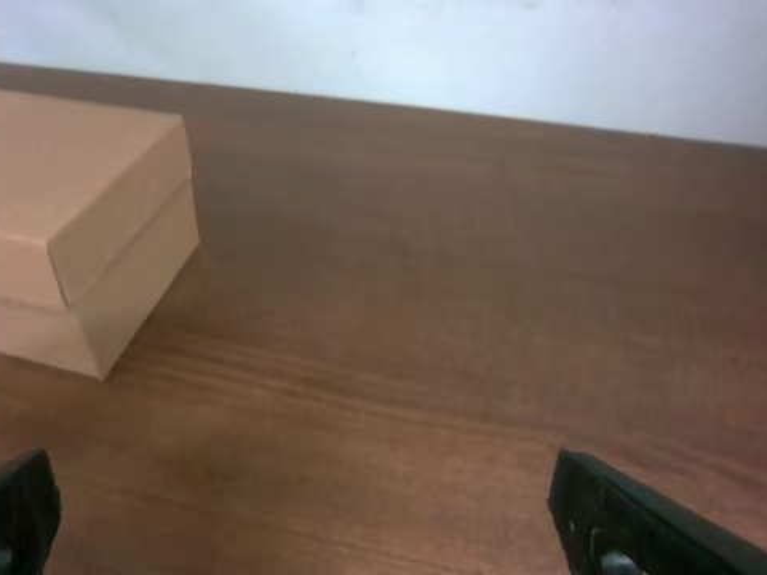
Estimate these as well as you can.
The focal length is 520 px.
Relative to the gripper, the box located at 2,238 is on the left.
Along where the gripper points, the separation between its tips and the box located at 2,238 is 0.145 m.
